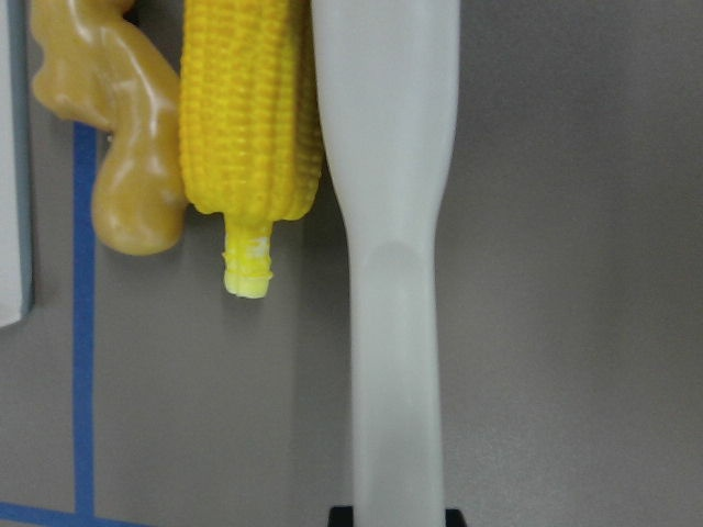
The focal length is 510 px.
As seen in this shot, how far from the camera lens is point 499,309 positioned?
215 mm

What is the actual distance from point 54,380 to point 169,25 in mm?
168

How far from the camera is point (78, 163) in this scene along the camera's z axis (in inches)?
8.51

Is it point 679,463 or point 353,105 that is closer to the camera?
point 353,105

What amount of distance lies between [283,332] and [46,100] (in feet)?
0.42

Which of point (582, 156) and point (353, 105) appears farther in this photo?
point (582, 156)

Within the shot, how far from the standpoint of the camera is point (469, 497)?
23.3 cm

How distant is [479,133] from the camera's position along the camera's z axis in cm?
20.1

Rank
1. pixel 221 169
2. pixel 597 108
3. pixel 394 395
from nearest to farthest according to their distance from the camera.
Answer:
pixel 394 395 → pixel 221 169 → pixel 597 108

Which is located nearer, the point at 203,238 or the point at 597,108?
the point at 597,108

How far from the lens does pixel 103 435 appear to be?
0.792ft

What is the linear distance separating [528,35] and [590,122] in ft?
0.13

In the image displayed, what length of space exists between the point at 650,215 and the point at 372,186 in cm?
13.6

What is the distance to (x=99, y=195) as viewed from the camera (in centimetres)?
19.0

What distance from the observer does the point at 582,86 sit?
19.5cm

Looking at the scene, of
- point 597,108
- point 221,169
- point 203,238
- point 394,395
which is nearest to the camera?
point 394,395

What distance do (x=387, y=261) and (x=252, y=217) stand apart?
0.219 feet

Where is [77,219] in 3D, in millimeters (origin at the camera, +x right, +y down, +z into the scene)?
(-120, -19, 221)

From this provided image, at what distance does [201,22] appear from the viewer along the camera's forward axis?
0.538 ft

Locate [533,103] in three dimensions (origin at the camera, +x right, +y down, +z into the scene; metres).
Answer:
(0.070, -0.061, 0.197)

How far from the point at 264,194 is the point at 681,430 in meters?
0.20

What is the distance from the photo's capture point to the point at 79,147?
215 mm

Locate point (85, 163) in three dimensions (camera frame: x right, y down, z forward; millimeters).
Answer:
(-114, -42, 216)
